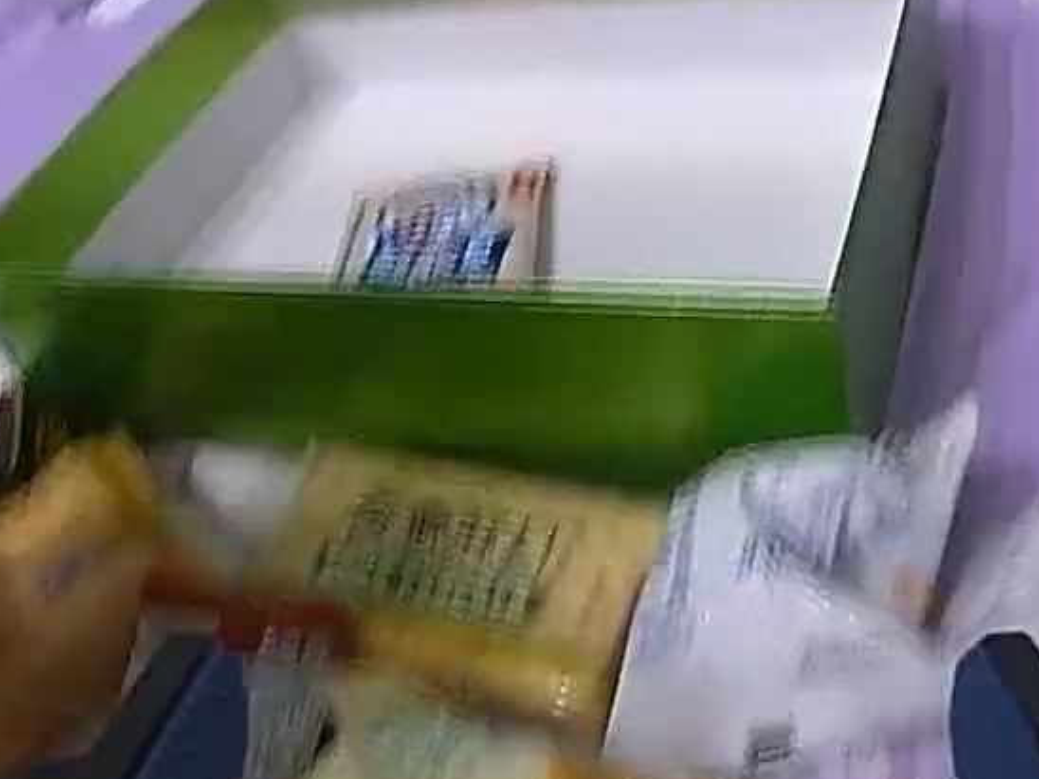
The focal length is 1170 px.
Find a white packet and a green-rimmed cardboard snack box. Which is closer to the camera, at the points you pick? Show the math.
White packet: at (791, 584), depth ~ 20.1 cm
Green-rimmed cardboard snack box: at (727, 88), depth ~ 41.5 cm
Comparison: 20.1 < 41.5
Closer: white packet
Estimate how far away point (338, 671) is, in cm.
24.5
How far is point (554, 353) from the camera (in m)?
0.252
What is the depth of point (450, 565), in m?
0.263
